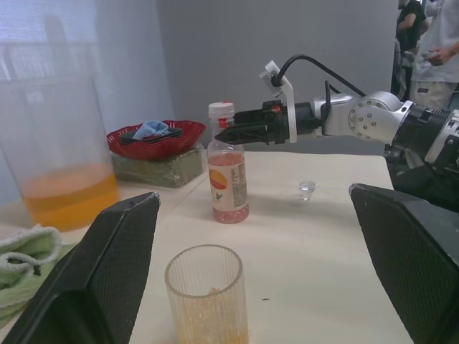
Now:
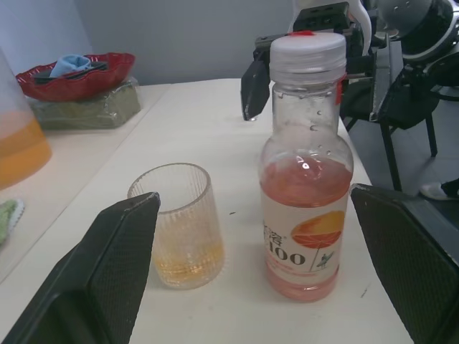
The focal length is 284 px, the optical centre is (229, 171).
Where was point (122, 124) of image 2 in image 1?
[183, 185]
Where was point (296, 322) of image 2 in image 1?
out of view
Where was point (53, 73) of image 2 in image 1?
[136, 135]
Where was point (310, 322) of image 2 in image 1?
out of view
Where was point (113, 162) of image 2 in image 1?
[167, 221]
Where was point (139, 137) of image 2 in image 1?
[195, 200]
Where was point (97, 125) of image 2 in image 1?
[162, 183]
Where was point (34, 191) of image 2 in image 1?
hidden
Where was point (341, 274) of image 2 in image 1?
out of view
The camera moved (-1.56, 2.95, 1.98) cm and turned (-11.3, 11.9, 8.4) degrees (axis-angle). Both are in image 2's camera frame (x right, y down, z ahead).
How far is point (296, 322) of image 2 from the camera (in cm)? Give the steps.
Match in image 1: out of view, so can't triangulate
Depth ≈ 21.6 cm
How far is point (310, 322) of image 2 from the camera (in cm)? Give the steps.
Match in image 1: out of view, so can't triangulate
Depth ≈ 21.4 cm
